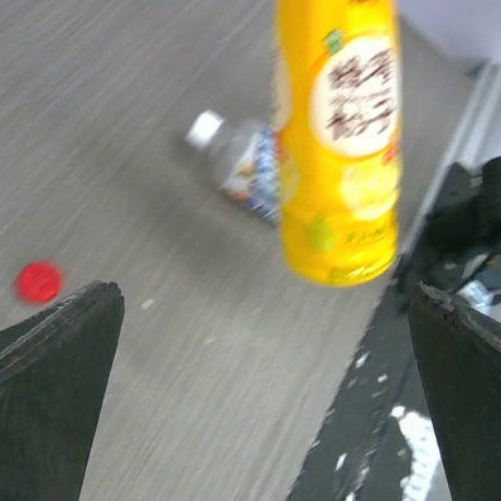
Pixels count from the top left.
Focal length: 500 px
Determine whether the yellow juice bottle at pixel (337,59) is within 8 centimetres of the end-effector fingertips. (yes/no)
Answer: No
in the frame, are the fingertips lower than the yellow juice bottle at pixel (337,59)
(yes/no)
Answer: Yes
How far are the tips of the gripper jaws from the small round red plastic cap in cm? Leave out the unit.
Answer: 28.5
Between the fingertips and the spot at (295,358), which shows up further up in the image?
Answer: The fingertips
